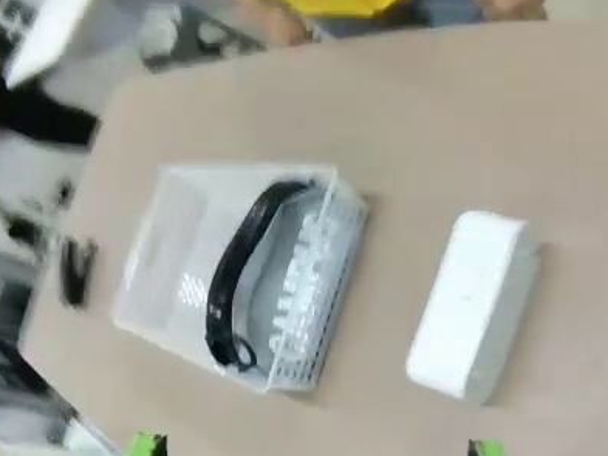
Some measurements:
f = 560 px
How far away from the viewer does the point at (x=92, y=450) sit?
Around 91.3 centimeters.
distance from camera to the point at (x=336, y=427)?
Around 48.5 centimeters.
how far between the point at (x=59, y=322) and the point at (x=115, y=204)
Around 23.2 centimeters.
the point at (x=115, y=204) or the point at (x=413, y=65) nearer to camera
The point at (x=413, y=65).
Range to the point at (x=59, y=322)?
Around 90.8 centimeters.
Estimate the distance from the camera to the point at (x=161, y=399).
Around 65.6 centimeters.
